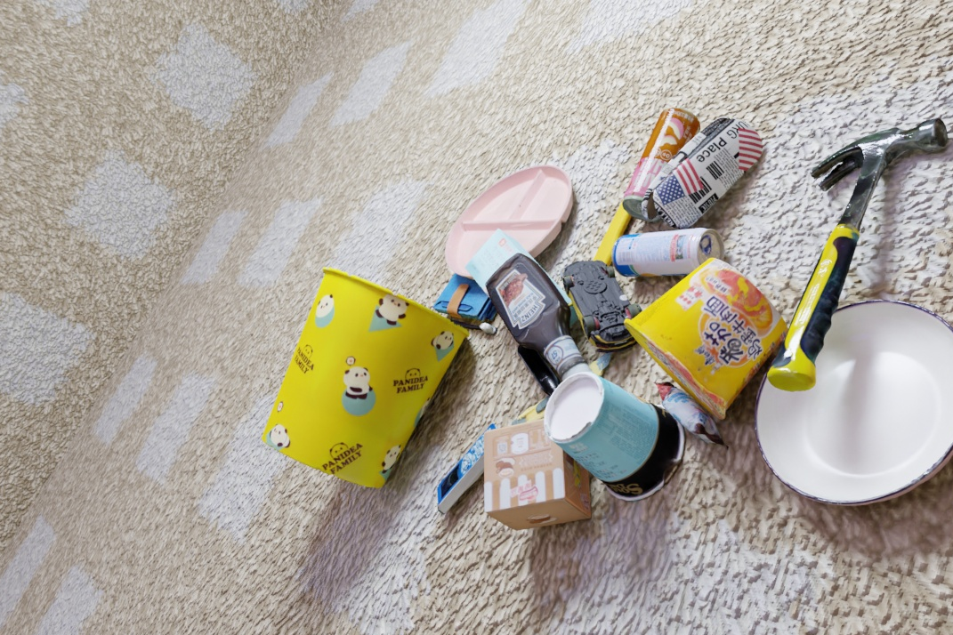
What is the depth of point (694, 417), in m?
0.816
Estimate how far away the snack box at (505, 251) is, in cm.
109.9
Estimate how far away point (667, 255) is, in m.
0.945
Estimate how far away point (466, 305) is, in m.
1.232
